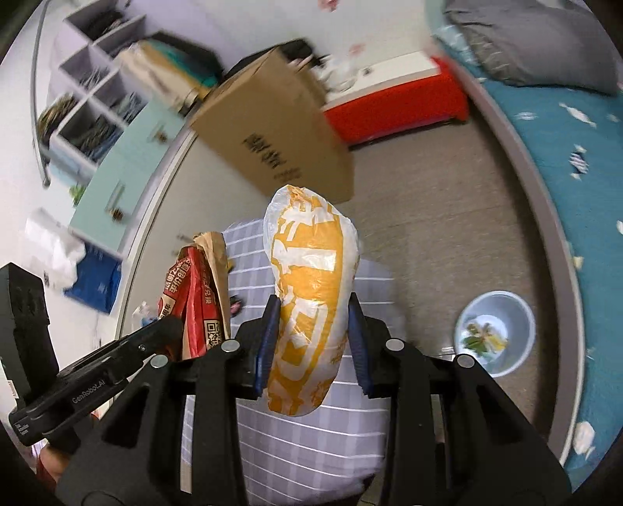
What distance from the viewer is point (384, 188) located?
121.1 centimetres

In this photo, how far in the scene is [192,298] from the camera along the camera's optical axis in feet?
0.45

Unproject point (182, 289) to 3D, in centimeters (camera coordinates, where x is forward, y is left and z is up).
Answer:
(16.0, 10.0, -3.8)

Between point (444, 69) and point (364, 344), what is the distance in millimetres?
1416

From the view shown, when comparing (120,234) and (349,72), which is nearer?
(120,234)

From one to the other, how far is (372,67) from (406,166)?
651 millimetres

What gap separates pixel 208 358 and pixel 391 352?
0.06 meters

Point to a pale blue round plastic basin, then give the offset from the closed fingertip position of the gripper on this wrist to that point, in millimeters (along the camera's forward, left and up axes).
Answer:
[494,335], offset (494, -643, -304)

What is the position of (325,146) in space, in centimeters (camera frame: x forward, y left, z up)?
(108.0, -5.7, 44.2)

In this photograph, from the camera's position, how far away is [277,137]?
0.96 metres

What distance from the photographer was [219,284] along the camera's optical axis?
0.495 ft

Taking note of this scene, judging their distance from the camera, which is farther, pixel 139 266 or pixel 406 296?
pixel 406 296

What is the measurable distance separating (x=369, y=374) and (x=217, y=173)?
1.18 m

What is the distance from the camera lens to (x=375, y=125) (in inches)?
47.88

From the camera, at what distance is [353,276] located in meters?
0.11

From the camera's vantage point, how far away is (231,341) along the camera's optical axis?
0.08 metres

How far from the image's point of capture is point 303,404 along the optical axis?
10.3 centimetres

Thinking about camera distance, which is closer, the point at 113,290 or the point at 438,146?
the point at 113,290
